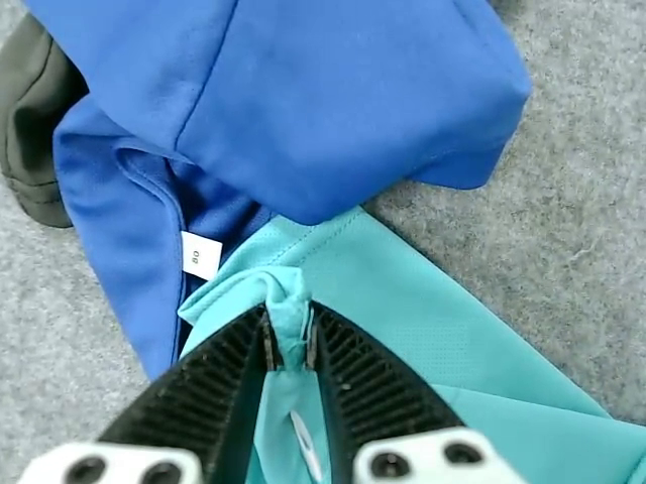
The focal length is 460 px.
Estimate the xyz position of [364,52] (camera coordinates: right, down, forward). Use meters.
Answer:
(0.014, -0.048, 0.121)

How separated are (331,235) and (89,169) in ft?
0.292

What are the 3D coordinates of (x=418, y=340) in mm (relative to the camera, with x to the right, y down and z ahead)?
(38, 37, 163)

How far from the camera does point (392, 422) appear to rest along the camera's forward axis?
0.273 feet

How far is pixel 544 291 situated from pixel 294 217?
10.7 cm

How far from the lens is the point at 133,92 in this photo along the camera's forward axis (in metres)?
0.135

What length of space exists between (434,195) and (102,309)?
5.35 inches

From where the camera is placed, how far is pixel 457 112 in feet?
0.396

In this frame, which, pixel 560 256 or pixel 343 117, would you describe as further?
pixel 560 256

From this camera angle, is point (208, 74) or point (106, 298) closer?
point (208, 74)

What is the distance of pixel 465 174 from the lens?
142 mm

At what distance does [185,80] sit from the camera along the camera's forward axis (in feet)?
0.429

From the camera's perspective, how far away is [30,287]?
17.4 cm

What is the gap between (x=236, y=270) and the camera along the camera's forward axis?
157mm

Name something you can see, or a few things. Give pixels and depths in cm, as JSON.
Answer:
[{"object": "teal shirt", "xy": [434, 323], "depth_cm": 16.3}]

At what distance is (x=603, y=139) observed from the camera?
0.188m

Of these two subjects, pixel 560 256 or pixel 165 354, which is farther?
pixel 560 256

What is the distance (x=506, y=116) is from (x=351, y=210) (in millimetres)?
59
